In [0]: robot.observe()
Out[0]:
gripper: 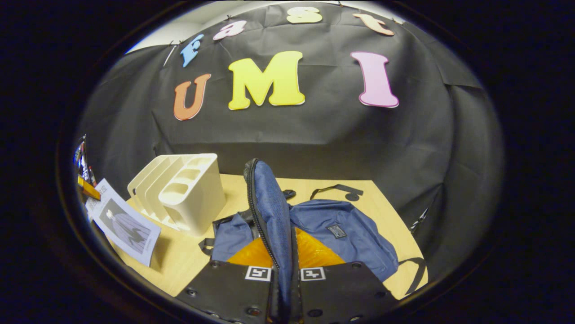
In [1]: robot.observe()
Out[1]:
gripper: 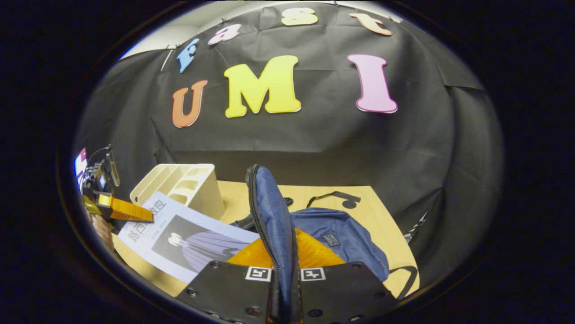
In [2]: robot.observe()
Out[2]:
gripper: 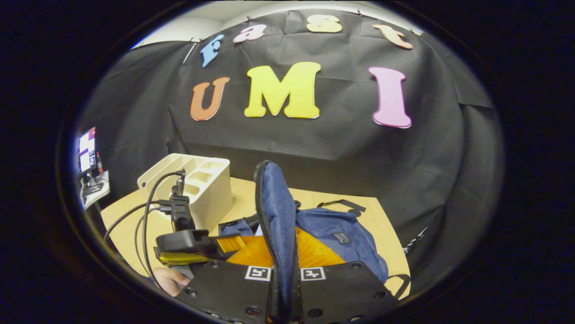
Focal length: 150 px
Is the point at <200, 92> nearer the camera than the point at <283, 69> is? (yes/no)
No.
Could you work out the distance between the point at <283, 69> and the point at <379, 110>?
433 millimeters.
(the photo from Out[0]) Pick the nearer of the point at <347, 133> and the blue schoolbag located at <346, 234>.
The blue schoolbag located at <346, 234>.
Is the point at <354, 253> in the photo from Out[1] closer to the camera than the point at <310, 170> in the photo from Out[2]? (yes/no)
Yes.
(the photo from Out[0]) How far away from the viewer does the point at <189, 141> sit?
679 millimeters.
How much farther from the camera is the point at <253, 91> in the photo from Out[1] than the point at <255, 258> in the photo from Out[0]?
407 millimeters.
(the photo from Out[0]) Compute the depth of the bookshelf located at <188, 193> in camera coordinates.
276 millimeters.
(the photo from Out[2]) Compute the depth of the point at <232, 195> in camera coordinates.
590 millimeters.
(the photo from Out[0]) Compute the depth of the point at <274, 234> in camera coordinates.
107 millimeters.
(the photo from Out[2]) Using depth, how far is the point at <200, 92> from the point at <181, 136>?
343 millimeters.
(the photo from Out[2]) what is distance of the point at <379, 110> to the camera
414 millimeters.
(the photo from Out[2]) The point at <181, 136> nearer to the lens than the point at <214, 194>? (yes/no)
No.
